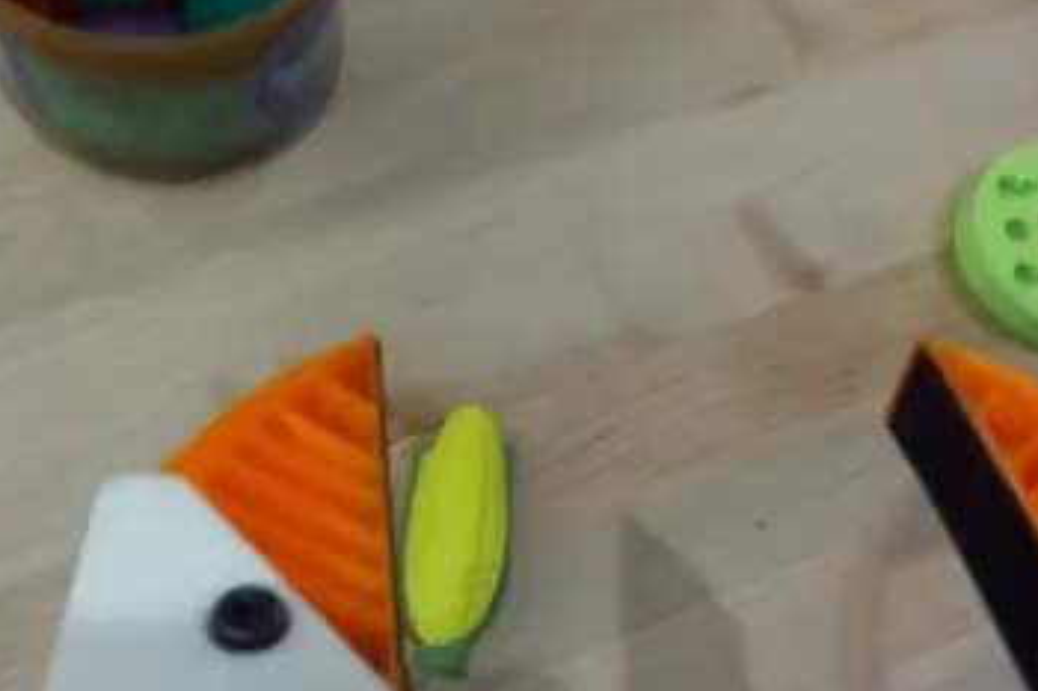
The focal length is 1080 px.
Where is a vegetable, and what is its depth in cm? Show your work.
Position in the image: (458, 535)
Edge pixels: (441, 673), (470, 405)
Size in the image = √((470 − 441)² + (673 − 405)²) = 270 px
Physical size ≈ 9.6 cm
Distance from the camera = focal length × physical size ÷ size in the image = 1080 × 9.6 ÷ 270 = 38.4 cm
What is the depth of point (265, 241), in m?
0.443
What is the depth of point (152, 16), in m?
0.404
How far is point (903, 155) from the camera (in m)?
0.493
